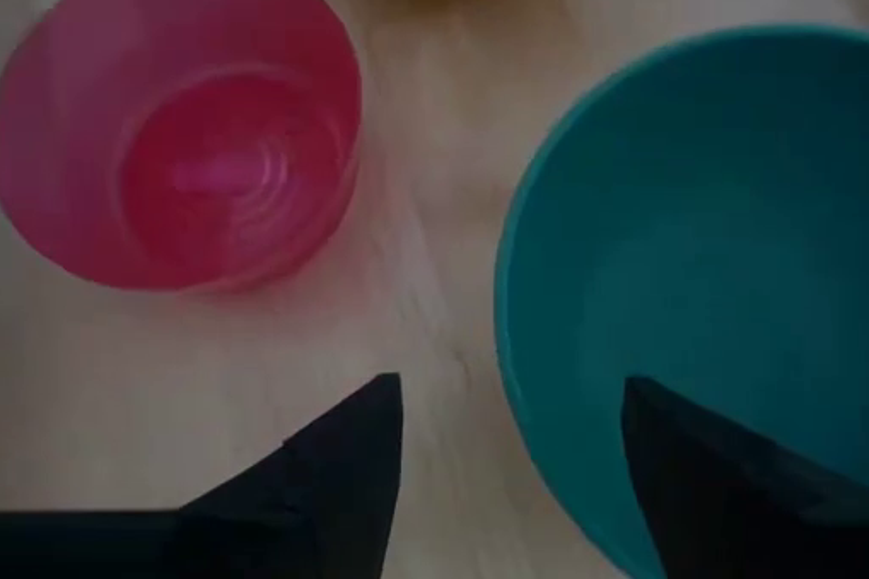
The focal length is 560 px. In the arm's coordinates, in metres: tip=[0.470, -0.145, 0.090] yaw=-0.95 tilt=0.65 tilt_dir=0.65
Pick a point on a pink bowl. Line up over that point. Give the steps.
Pink bowl: pixel (178, 106)
Going straight down, the gripper lands at: (505, 406)
Error right in the picture ≈ -0.123 m
Error up in the picture ≈ 0.126 m
Picture right, in the arm's axes = (cos(yaw), sin(yaw)) = (cos(-0.95), sin(-0.95)) = (0.582, -0.813)
Picture up, in the arm's axes = (-sin(yaw), cos(yaw)) = (0.813, 0.582)
Move = error right × picture right + error up × picture up = -0.123 × (0.582, -0.813) + 0.126 × (0.813, 0.582) = (0.031, 0.173) m
Goal = tip + move = (0.470, -0.145) + (0.031, 0.173) = (0.501, 0.028) m
Distance to move = √(0.031² + 0.173²) = 0.176 m
Already lined up (within 0.02 m)? 0.176 ≥ 0.02, so no
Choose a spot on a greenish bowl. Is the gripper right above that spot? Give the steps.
Greenish bowl: pixel (746, 251)
Going straight down, the gripper lands at: (505, 406)
Error right in the picture ≈ 0.083 m
Error up in the picture ≈ 0.055 m
Picture right, in the arm's axes = (cos(yaw), sin(yaw)) = (cos(-0.95), sin(-0.95)) = (0.582, -0.813)
Picture up, in the arm's axes = (-sin(yaw), cos(yaw)) = (0.813, 0.582)
Move = error right × picture right + error up × picture up = 0.083 × (0.582, -0.813) + 0.055 × (0.813, 0.582) = (0.093, -0.035) m
Goal = tip + move = (0.470, -0.145) + (0.093, -0.035) = (0.563, -0.180) m
Distance to move = √(0.093² + (-0.035)²) = 0.099 m
Lined up (within 0.02 m)? 0.099 ≥ 0.02, so no
